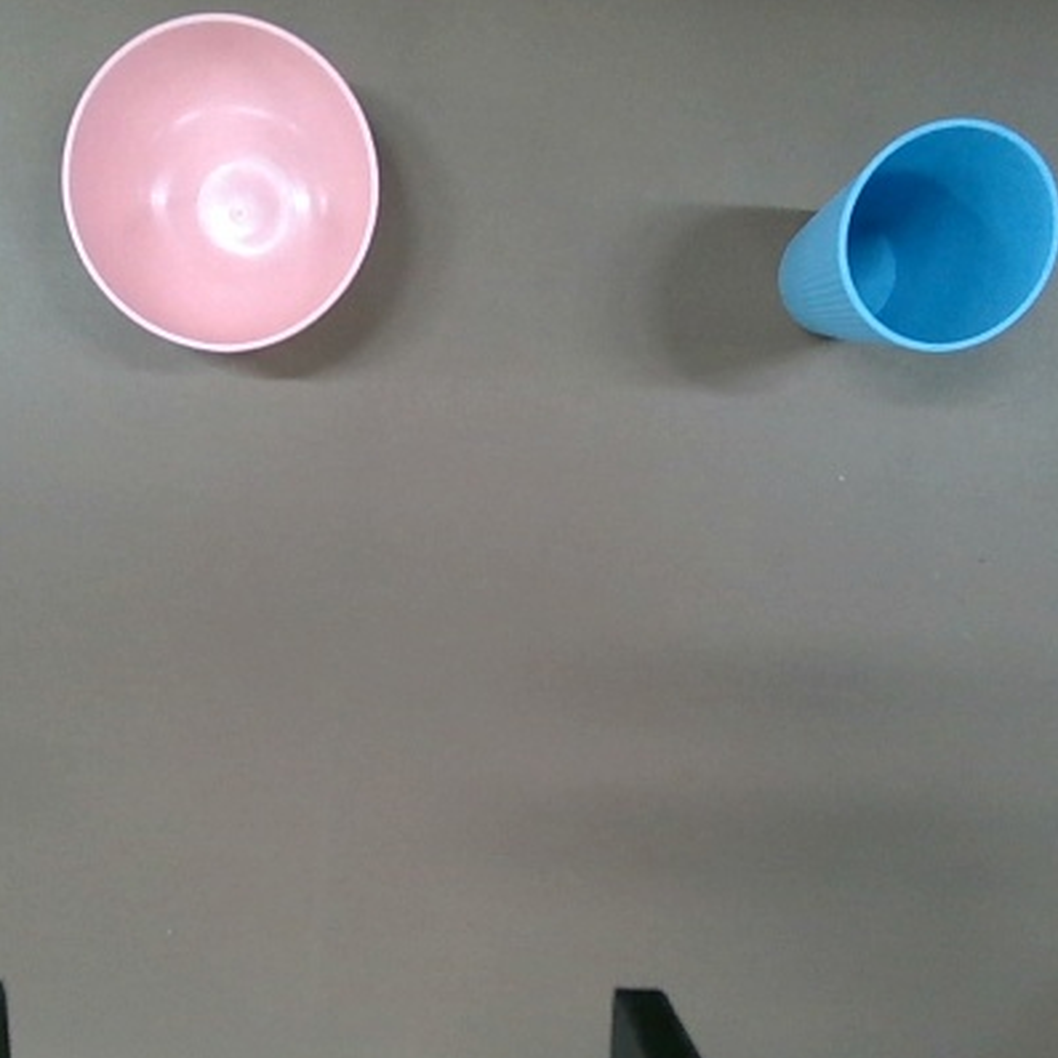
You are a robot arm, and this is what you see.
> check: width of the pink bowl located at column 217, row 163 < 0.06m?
no
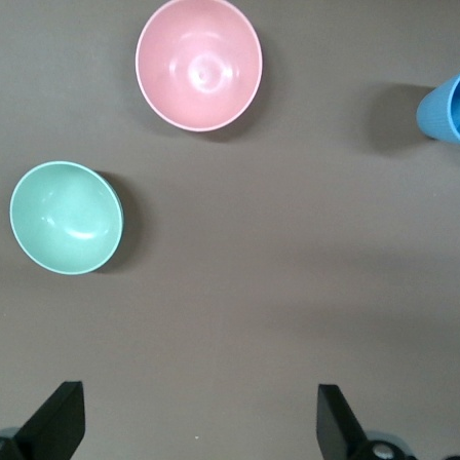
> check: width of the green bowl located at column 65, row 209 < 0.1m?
no
